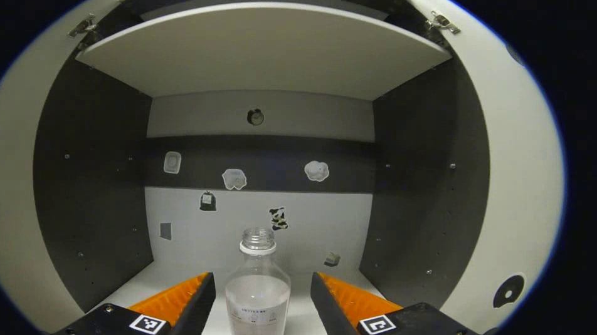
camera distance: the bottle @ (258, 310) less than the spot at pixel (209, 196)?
Yes
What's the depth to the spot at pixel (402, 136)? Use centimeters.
From where the picture was taken, the spot at pixel (402, 136) is about 30.0 centimeters away.
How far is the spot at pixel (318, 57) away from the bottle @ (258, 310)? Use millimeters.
The segment joining the spot at pixel (318, 57) and the bottle @ (258, 310) has a length of 334 millimeters.
